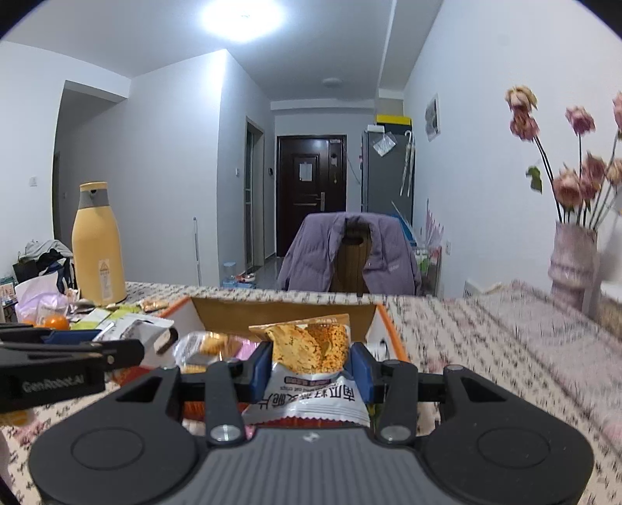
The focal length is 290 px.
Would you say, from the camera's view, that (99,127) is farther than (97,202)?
Yes

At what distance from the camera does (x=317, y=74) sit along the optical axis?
3.098 metres

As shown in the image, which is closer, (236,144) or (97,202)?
(97,202)

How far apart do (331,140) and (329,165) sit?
44.0 centimetres

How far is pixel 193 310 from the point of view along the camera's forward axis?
18.63 inches

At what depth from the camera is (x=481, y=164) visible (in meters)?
1.227

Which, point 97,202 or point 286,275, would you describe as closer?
point 97,202

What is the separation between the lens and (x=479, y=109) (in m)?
1.127

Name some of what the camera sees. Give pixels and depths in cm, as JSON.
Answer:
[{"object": "white-and-orange crisp packet", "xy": [311, 350], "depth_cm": 14.0}]

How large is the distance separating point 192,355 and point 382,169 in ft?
9.865

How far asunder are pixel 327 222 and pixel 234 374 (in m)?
1.212

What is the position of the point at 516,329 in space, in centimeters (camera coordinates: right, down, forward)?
(40.9, 9.7, 46.6)

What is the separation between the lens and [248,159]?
11.919 feet

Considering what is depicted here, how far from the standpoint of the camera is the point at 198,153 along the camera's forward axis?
2577 mm

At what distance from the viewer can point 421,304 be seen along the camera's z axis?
0.658 metres

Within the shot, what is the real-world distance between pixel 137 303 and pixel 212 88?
2777 millimetres

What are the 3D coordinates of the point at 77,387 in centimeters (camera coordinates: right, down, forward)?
(-10.7, 4.9, 9.2)

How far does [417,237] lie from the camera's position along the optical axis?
269.6cm
